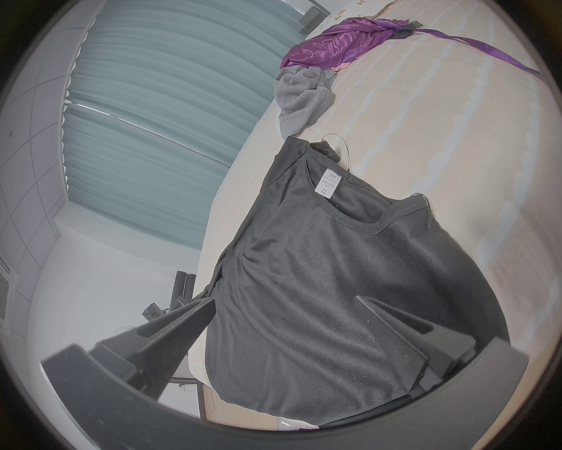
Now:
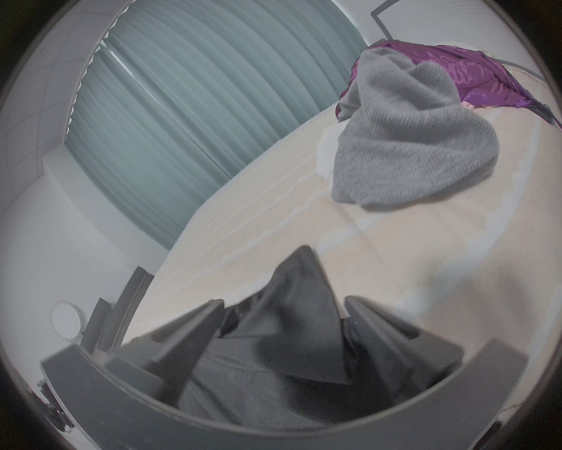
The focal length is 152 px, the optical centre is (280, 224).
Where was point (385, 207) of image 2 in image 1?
[298, 135]
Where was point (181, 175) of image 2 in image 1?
[188, 180]
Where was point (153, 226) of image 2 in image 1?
[178, 233]
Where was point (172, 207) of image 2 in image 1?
[189, 209]
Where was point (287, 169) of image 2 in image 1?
[268, 139]
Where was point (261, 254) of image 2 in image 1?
[265, 173]
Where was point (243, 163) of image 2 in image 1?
[235, 150]
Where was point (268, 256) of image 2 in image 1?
hidden
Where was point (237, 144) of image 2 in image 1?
[226, 137]
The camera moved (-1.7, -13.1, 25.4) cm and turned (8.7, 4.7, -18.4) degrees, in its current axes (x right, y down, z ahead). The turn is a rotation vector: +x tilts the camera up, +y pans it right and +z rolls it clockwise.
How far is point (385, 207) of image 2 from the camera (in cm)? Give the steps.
In image 1: (298, 135)
Lens distortion: too large to triangulate
Depth ≈ 11.4 cm
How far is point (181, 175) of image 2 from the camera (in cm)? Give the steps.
In image 1: (188, 180)
Lens distortion: too large to triangulate
Depth ≈ 135.9 cm
